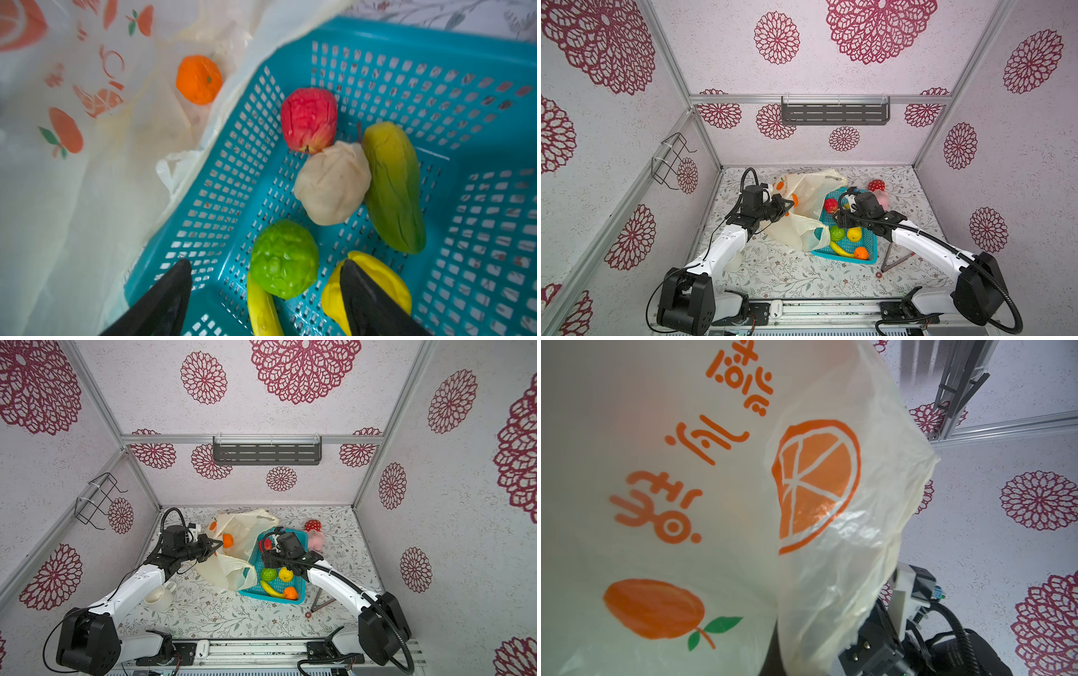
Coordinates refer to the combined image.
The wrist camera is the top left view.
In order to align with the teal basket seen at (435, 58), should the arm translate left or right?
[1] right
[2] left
1
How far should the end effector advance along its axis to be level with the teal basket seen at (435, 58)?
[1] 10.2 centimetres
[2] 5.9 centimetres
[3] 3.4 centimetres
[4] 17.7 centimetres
1
